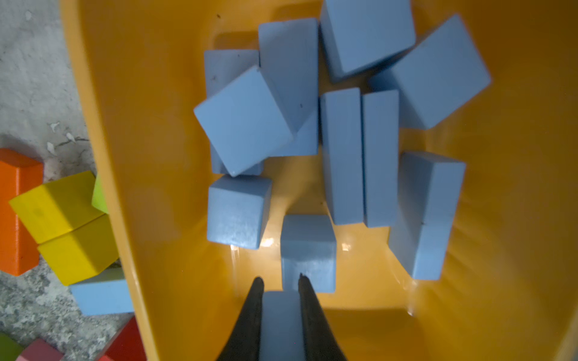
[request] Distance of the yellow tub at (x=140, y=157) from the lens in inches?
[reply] 3.2
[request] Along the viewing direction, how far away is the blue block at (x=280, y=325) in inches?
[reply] 2.8
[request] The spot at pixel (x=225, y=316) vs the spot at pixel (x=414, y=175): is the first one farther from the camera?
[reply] Yes.
